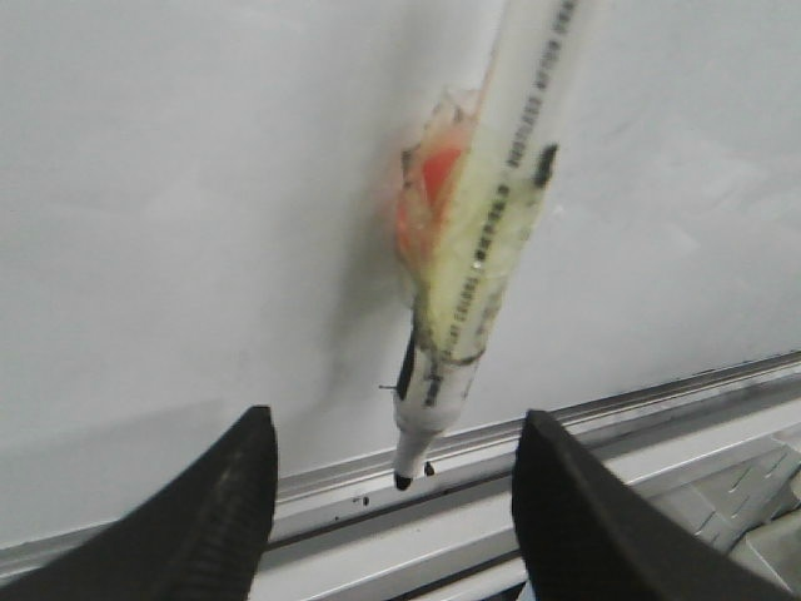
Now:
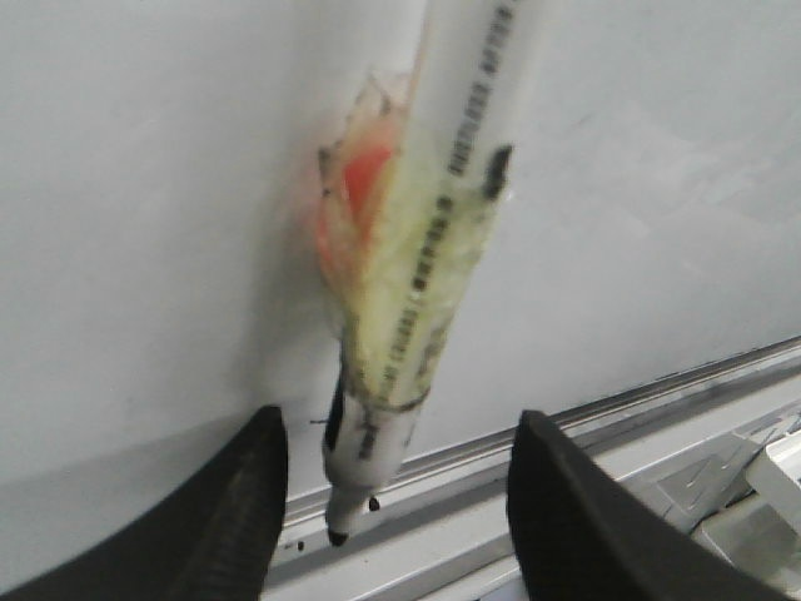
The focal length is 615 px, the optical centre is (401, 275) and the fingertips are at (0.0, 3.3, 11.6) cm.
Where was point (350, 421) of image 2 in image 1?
[420, 373]
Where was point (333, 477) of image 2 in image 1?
[402, 424]
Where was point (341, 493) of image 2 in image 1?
[408, 438]
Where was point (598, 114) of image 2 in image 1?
[639, 126]
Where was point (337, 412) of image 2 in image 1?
[408, 366]
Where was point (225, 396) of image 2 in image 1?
[316, 357]
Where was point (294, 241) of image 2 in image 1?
[378, 226]
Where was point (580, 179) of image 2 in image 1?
[622, 183]
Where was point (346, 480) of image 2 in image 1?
[413, 425]
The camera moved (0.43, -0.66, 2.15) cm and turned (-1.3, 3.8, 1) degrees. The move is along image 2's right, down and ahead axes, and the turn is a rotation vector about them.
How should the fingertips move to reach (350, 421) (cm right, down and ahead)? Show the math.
Same point in image 1: (420, 373)
Lens distortion: small
Without the rotation = (420, 373) rotated by (1.3, -3.8, -1) degrees = (381, 359)
Shift in y = 359 - 421 = -62 px
Pixels from centre = 359 - 275 = 84 px
Depth = (focal length · move down - pixels from centre · move ahead) / shift = (615 · (-0.66) - 84 · 2.15) / (-62) = (-405.9 - 180.6) / (-62) = -586.5 / (-62) = 9.5 cm
Right of the camera = (x - centre x) · depth / focal length = (350 - 401) · 9.5 / 615 = -0.8 cm
Down from the camera = (y - centre y) · depth / focal length = (421 - 275) · 9.5 / 615 = 2.3 cm
Offset = (right, down, depth) - fingertips = (-0.8, 2.3, 9.5) - (0.0, 3.3, 11.6) = (-0.8, -1.0, -2.1) cm
Is that point where the fingertips would close? maybe
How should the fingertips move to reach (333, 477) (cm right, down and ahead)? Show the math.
Same point in image 1: (402, 424)
Lens distortion: small
Without the rotation = (402, 424) rotated by (1.3, -3.8, -1) degrees = (364, 410)
Shift in y = 410 - 477 = -67 px
Pixels from centre = 410 - 275 = 135 px
Depth = (focal length · move down - pixels from centre · move ahead) / shift = (615 · (-0.66) - 135 · 2.15) / (-67) = (-405.9 - 290.25) / (-67) = -696.15 / (-67) = 10.4 cm
Right of the camera = (x - centre x) · depth / focal length = (333 - 401) · 10.4 / 615 = -1.1 cm
Down from the camera = (y - centre y) · depth / focal length = (477 - 275) · 10.4 / 615 = 3.4 cm
Offset = (right, down, depth) - fingertips = (-1.1, 3.4, 10.4) - (0.0, 3.3, 11.6) = (-1.1, 0.1, -1.2) cm
Is that point where the fingertips would close? yes
